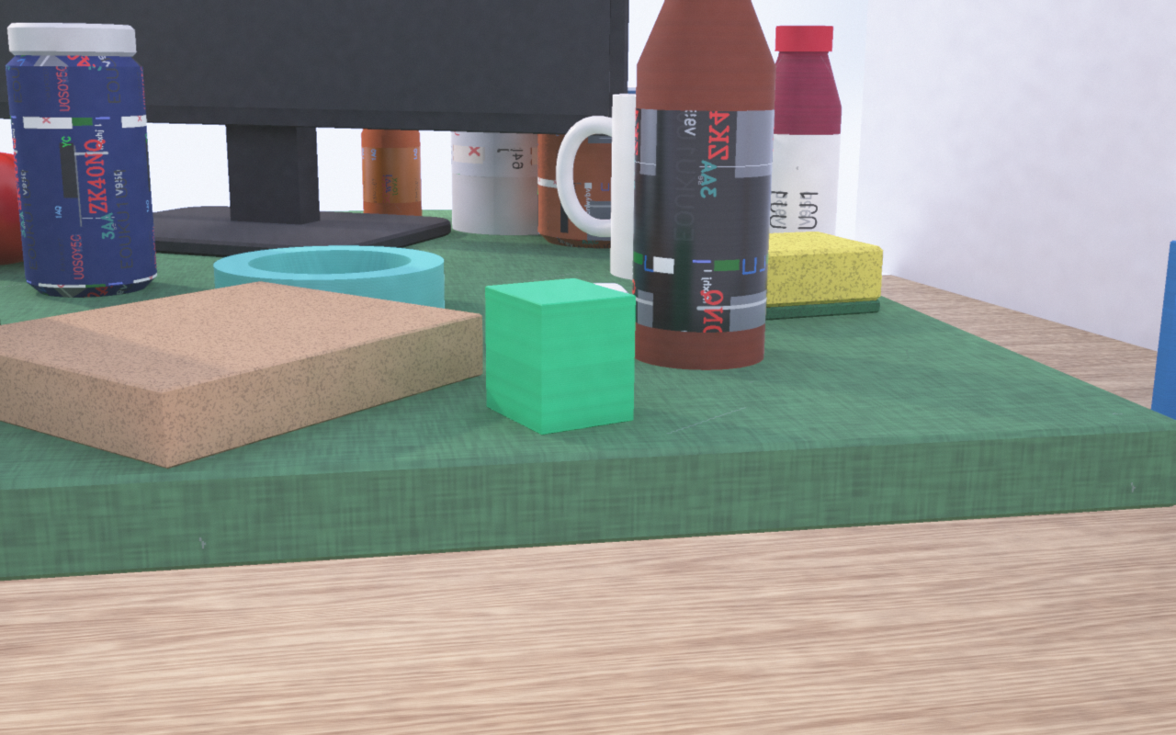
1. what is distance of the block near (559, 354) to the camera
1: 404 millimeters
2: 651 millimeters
1
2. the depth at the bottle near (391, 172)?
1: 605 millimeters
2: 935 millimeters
2
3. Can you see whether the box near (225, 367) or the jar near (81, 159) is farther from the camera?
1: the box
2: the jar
2
